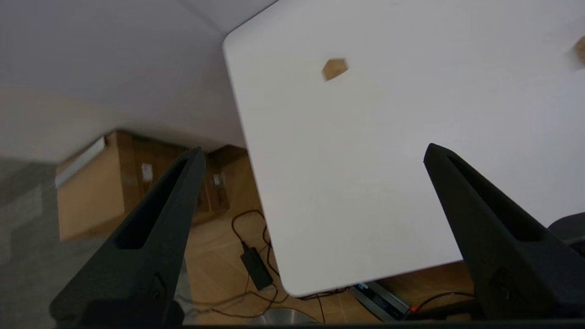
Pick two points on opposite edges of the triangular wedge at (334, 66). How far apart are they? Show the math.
Real size ≈ 4.9 cm
Edge pixels: (322, 73), (346, 61)
Apparent size = √((346 - 322)² + (73 - 61)²) = 27 px
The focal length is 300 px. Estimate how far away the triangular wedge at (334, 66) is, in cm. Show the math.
Distance from the camera = focal length × real size / apparent size = 300 × 4.9 / 27 = 54.4 cm
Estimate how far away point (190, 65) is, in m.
0.76
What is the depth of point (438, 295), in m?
1.08
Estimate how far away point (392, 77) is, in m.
0.51
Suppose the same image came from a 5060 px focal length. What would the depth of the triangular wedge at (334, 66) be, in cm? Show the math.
Distance from the camera = focal length × real size / apparent size = 5060 × 4.9 / 27 = 918.3 cm
